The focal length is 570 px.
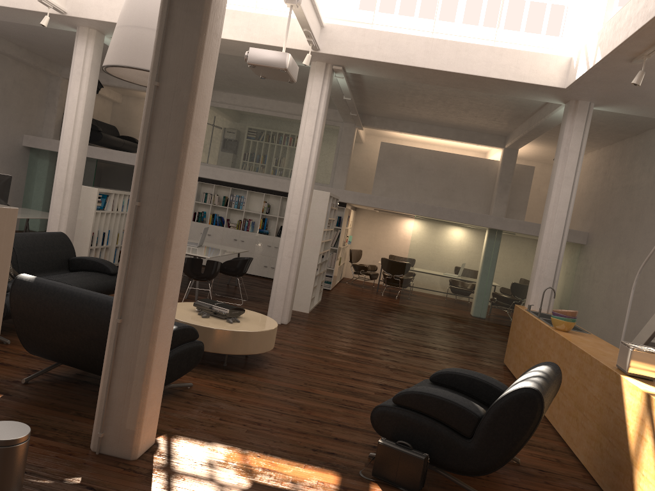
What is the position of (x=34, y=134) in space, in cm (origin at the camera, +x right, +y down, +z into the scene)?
(-918, -347, 1775)

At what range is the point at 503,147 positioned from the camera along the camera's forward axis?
16.4 m

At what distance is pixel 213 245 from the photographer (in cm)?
1416

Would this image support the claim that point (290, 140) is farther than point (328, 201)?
Yes

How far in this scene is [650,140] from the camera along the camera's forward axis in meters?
12.5

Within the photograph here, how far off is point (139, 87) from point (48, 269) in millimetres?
10262

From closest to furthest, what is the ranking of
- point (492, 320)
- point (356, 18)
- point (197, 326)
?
point (197, 326)
point (356, 18)
point (492, 320)

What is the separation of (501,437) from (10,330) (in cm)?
627

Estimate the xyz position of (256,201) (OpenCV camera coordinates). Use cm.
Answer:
(-215, -135, 1725)

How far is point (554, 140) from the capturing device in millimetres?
15767

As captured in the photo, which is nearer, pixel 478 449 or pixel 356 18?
pixel 478 449

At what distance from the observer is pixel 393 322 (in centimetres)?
1327

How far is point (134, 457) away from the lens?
15.1 feet

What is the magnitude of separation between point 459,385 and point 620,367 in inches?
65.6

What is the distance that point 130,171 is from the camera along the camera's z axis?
2196 centimetres

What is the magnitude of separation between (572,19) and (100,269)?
9.52 m

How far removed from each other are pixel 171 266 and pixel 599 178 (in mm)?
13927

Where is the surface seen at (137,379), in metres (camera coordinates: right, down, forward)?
(-1.52, 1.08, 4.56)

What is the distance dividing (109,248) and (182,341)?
26.2ft

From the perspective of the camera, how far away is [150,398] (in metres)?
4.67

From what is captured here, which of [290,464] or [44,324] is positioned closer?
[290,464]

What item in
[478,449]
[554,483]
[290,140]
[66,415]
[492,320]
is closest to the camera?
[478,449]

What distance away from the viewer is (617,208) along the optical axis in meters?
13.7
